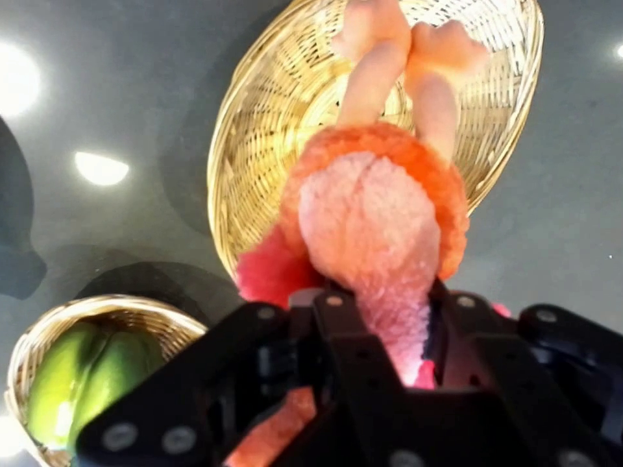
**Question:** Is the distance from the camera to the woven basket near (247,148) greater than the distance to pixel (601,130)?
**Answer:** No.

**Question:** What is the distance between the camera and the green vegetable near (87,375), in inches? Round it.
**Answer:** Measured from the camera, the green vegetable near (87,375) is 11 in away.

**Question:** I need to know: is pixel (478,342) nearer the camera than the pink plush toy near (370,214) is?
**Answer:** Yes.

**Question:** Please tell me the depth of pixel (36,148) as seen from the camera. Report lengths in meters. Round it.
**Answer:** Pixel (36,148) appears at a camera distance of 0.31 m.

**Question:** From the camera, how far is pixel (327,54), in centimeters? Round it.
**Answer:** The camera is separated from pixel (327,54) by 31 cm.

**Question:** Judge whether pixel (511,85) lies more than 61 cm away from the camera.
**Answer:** No.

